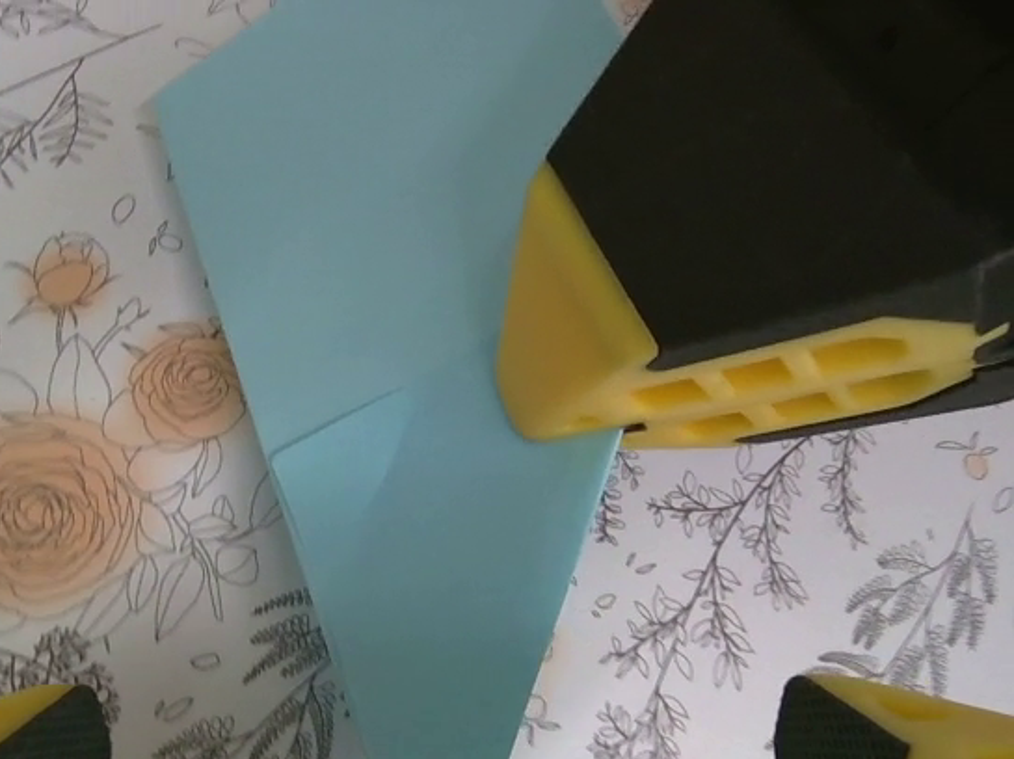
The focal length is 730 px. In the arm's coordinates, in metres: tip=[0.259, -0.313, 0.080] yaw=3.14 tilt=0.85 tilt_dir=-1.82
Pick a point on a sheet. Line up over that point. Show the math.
Sheet: pixel (15, 278)
Where the gripper would land: (387, 716)
Offset right in the picture ≈ -0.081 m
Offset up in the picture ≈ 0.094 m
Picture right, in the arm's axes = (cos(yaw), sin(yaw)) = (cos(3.14), sin(3.14)) = (-1.000, 0.002)
Picture up, in the arm's axes = (-sin(yaw), cos(yaw)) = (-0.002, -1.000)
Move = offset right · picture right + offset up · picture up = -0.081 · (-1.000, 0.002) + 0.094 · (-0.002, -1.000) = (0.081, -0.094) m
Target = tip + move = (0.259, -0.313) + (0.081, -0.094) = (0.340, -0.407) m
Length of the move = √(0.081² + (-0.094)²) = 0.124 m
Lined up before moving (within 0.02 m)? 0.124 ≥ 0.02, so no
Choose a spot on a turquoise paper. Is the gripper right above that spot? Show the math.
Turquoise paper: pixel (358, 147)
Where the gripper would land: (387, 716)
Offset right in the picture ≈ -0.008 m
Offset up in the picture ≈ 0.117 m
Picture right, in the arm's axes = (cos(yaw), sin(yaw)) = (cos(3.14), sin(3.14)) = (-1.000, 0.002)
Picture up, in the arm's axes = (-sin(yaw), cos(yaw)) = (-0.002, -1.000)
Move = offset right · picture right + offset up · picture up = -0.008 · (-1.000, 0.002) + 0.117 · (-0.002, -1.000) = (0.008, -0.117) m
Target = tip + move = (0.259, -0.313) + (0.008, -0.117) = (0.267, -0.430) m
Length of the move = √(0.008² + (-0.117)²) = 0.117 m
Lined up (within 0.02 m)? 0.117 ≥ 0.02, so no
